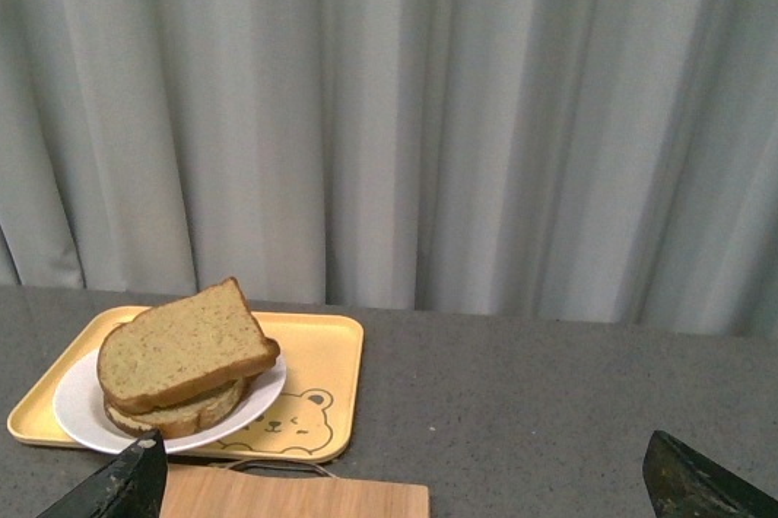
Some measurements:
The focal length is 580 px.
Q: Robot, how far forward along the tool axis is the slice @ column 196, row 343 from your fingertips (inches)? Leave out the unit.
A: 13.3
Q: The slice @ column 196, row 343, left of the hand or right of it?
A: left
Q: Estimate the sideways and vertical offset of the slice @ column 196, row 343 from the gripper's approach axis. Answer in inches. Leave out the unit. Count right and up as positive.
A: [-5.3, -7.8]
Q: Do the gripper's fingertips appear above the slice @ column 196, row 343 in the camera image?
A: no
